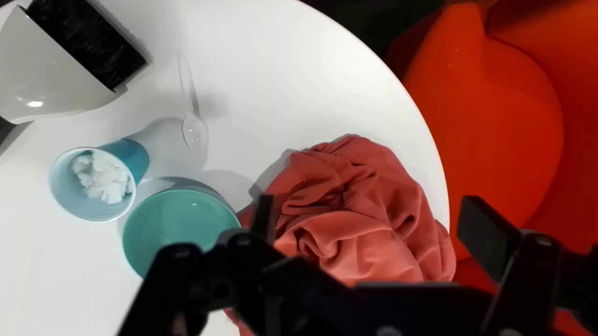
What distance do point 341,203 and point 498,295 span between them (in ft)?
1.454

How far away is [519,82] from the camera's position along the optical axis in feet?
2.552

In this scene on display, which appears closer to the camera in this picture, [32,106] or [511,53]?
[32,106]

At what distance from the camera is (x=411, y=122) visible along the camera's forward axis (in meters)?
0.555

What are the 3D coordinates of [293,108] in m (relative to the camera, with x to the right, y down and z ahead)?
(-0.013, -0.094, 0.528)

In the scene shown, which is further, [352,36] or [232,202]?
[232,202]

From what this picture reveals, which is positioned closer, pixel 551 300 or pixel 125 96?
pixel 551 300

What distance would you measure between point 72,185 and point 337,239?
35.0 cm

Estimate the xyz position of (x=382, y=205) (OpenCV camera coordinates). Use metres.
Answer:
(0.122, 0.055, 0.518)

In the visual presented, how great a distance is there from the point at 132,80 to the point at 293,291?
0.494 m

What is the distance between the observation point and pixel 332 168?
512 millimetres

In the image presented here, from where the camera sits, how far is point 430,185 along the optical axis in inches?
23.50

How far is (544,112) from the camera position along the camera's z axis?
0.803m

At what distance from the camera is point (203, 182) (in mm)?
547

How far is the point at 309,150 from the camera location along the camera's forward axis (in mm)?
549

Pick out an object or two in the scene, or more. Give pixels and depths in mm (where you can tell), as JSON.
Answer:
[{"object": "clear spoon", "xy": [191, 110]}, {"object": "crumpled red cloth", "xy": [350, 210], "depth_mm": 503}]

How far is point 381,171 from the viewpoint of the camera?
532mm

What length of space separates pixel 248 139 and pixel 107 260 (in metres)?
0.311
